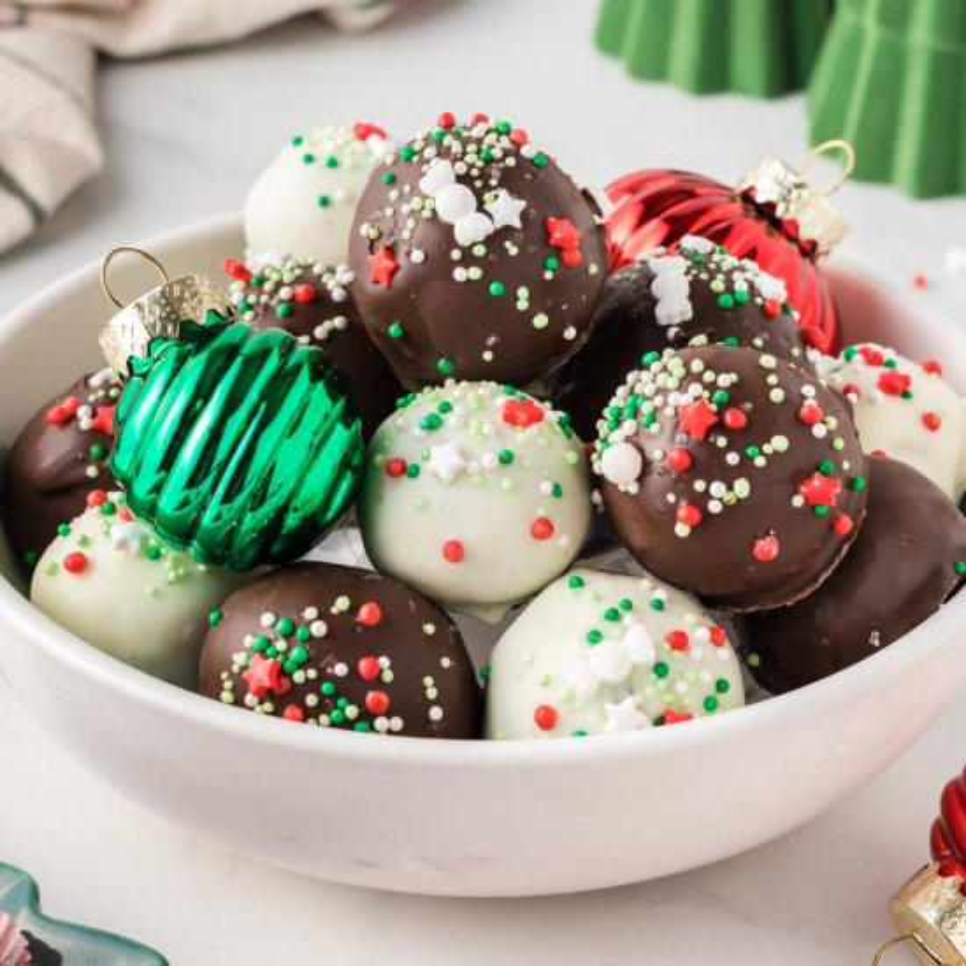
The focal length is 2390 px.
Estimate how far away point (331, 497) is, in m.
0.336
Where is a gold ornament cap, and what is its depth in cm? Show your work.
Pixel: (155, 311)
Edge pixels: (99, 341), (215, 280)
Apparent span = √((215 - 99)² + (341 - 280)²) = 131 px
True span ≈ 1.9 cm
Depth = focal length × true span / apparent span = 2390 × 1.9 / 131 = 34.7 cm
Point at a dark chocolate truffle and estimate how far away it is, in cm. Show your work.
Pixel: (341, 656)
Edge pixels: (211, 627), (478, 687)
Apparent span = √((478 - 211)² + (687 - 627)²) = 274 px
True span ≈ 3.7 cm
Depth = focal length × true span / apparent span = 2390 × 3.7 / 274 = 32.3 cm
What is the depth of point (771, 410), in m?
0.328
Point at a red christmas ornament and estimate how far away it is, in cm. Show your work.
Pixel: (740, 227)
Edge pixels: (608, 188), (828, 252)
Apparent span = √((828 - 608)² + (252 - 188)²) = 229 px
True span ≈ 4.0 cm
Depth = focal length × true span / apparent span = 2390 × 4.0 / 229 = 41.7 cm
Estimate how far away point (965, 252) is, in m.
0.530
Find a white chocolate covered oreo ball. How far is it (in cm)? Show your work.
Pixel: (608, 661)
Edge pixels: (489, 677), (731, 647)
Apparent span = √((731 - 489)² + (677 - 647)²) = 244 px
True span ≈ 3.3 cm
Depth = focal length × true span / apparent span = 2390 × 3.3 / 244 = 32.3 cm
